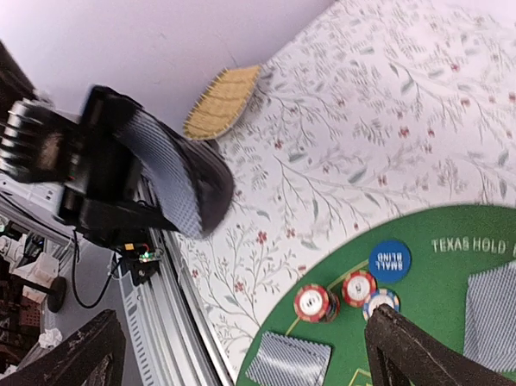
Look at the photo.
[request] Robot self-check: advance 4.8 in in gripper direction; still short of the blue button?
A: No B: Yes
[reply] B
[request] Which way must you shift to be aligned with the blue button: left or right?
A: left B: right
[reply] B
